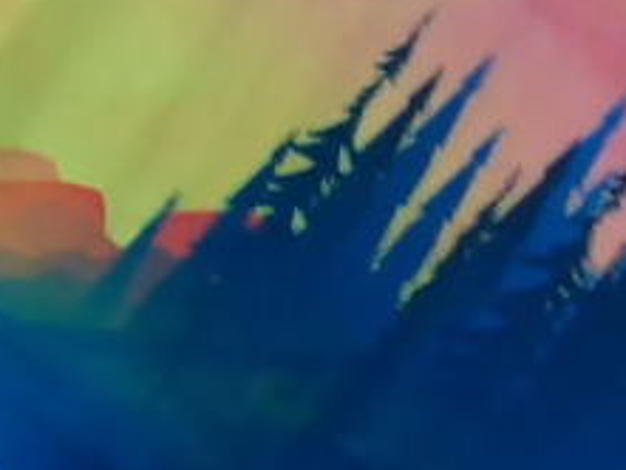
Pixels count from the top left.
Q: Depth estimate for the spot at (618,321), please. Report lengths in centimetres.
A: 42.1cm
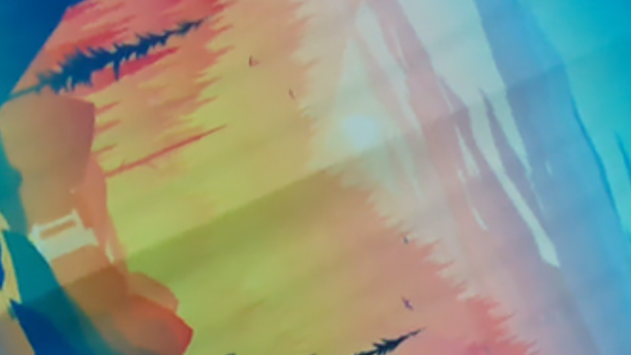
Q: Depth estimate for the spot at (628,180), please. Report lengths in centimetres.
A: 48.4cm
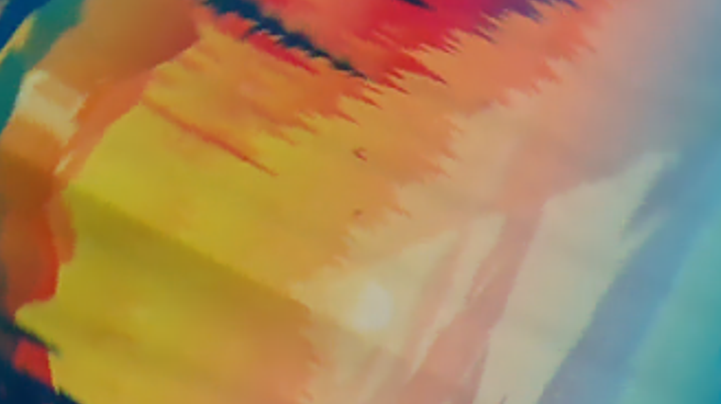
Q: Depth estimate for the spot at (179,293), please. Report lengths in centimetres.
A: 44.8cm
